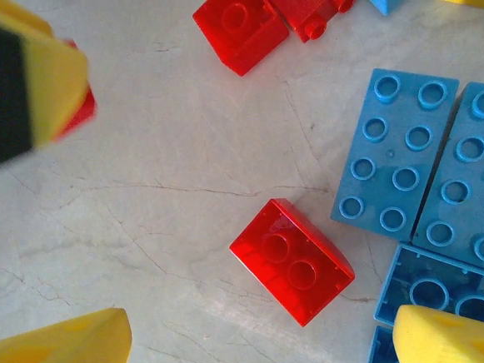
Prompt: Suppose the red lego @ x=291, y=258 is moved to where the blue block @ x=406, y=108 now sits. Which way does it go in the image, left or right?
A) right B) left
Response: A

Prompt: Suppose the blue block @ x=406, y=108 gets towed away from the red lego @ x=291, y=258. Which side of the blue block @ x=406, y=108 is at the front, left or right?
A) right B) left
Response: A

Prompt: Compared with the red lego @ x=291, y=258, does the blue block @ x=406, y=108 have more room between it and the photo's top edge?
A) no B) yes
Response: A

